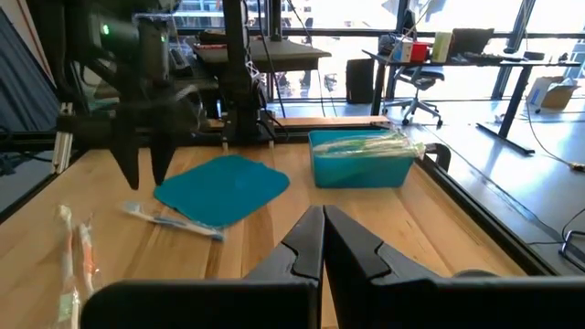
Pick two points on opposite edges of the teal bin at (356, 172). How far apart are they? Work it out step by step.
True size ≈ 17.8 cm
Opposite edges: (312, 159), (413, 159)
Size in pixels = 413 - 312 = 101 px
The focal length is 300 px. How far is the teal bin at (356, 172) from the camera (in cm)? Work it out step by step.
Depth = focal length * true size / size in pixels = 300 * 17.8 / 101 = 52.9 cm
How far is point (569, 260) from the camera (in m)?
1.536
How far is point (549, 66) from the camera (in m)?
2.438
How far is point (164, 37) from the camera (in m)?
0.362
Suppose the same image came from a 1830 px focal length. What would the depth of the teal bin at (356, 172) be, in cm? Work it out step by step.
Depth = focal length * true size / size in pixels = 1830 * 17.8 / 101 = 322.5 cm
